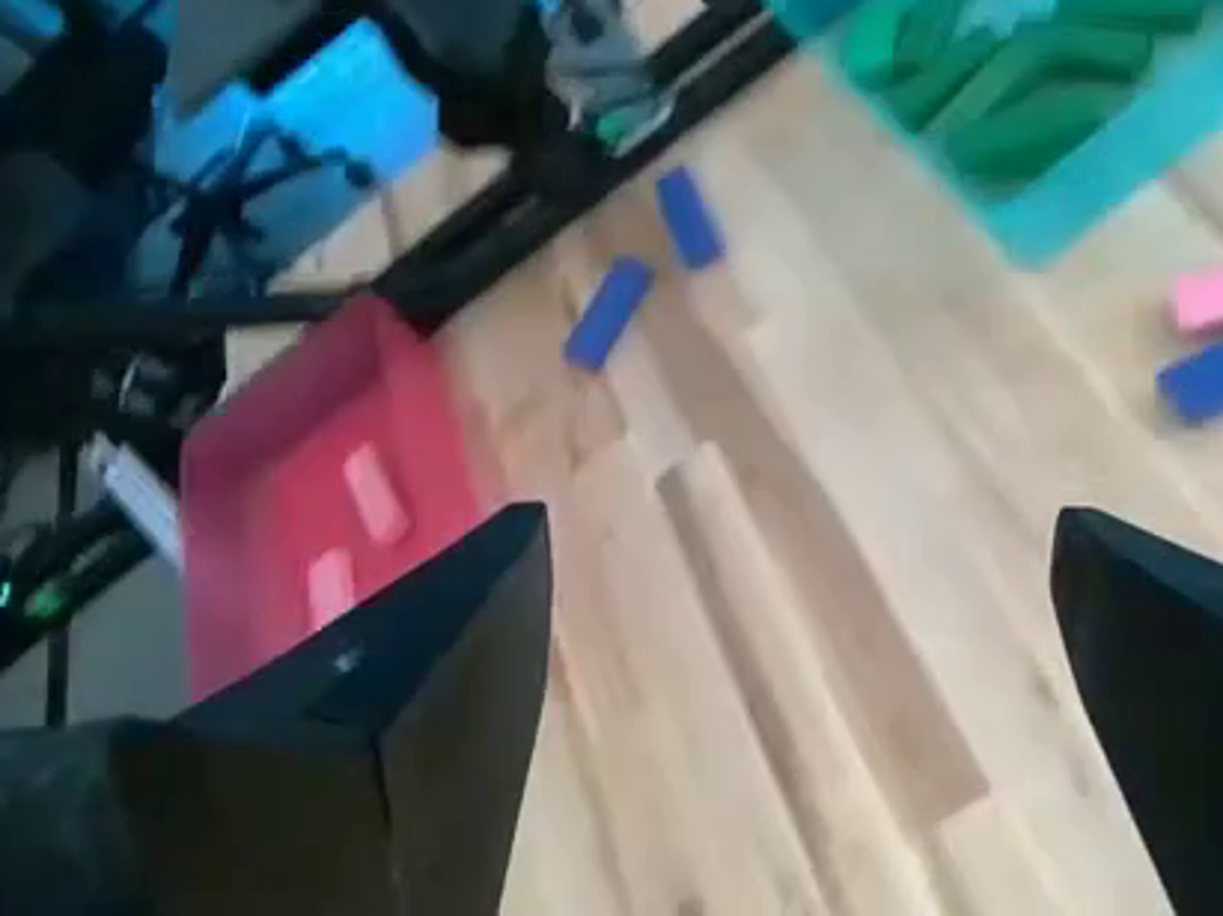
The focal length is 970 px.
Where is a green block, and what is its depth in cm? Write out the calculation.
Location: (1138, 4)
Edge pixels: (1057, 5), (1206, 5)
Apparent size = 1206 - 1057 = 149 px
Physical size ≈ 7.6 cm
Depth = focal length * physical size / apparent size = 970 * 7.6 / 149 = 49.5 cm
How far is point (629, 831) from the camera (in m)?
0.468
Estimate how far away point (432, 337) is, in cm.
70.2
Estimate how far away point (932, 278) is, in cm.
51.8
